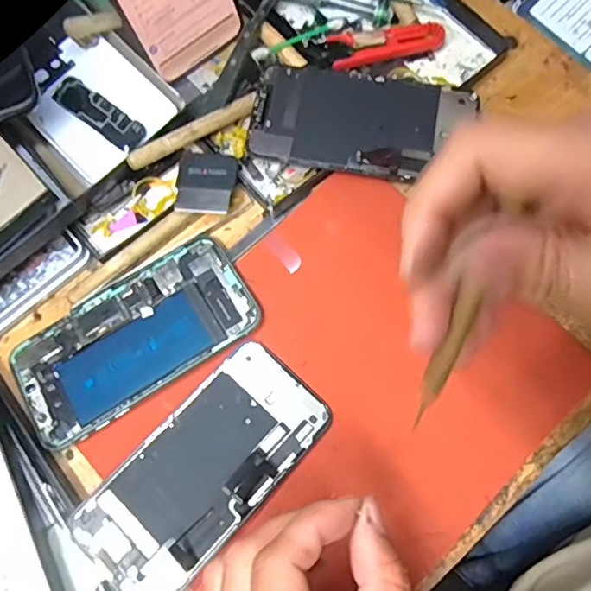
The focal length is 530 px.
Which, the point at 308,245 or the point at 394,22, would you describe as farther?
the point at 394,22

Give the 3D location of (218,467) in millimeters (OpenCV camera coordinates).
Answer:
(-44, 97, 301)

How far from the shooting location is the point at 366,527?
21.5 cm

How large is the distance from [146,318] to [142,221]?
0.069 meters

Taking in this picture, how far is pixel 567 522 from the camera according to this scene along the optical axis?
1.381 feet

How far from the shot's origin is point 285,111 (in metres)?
0.352

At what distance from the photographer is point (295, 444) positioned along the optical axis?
0.997 ft

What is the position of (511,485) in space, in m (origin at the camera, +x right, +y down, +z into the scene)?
(0.123, 0.107, 0.302)

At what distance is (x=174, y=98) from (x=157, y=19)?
0.165 feet

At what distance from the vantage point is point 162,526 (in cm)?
29.3

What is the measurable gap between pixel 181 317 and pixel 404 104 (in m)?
0.201

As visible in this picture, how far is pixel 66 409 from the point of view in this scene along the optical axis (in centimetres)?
31.9

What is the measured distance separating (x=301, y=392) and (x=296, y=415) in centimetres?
1.4

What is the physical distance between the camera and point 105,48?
36.2cm

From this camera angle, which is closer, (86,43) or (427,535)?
(427,535)

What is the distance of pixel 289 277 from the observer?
338mm

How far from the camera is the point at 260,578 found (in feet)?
0.636

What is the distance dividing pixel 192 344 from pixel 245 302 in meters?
0.041

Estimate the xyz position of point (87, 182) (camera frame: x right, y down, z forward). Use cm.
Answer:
(-13.5, -7.3, 34.6)

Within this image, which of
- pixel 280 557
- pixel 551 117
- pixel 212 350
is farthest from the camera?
pixel 551 117

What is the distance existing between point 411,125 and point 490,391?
175 millimetres

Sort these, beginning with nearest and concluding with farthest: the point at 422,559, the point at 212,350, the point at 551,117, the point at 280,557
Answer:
the point at 280,557, the point at 422,559, the point at 212,350, the point at 551,117
